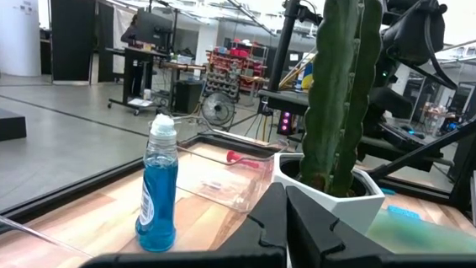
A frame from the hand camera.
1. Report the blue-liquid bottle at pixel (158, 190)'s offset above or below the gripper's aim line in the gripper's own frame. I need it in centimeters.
Down 9.5cm
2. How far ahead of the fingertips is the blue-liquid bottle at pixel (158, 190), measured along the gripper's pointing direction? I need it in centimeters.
17.9cm
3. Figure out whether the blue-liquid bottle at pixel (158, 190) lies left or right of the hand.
Left
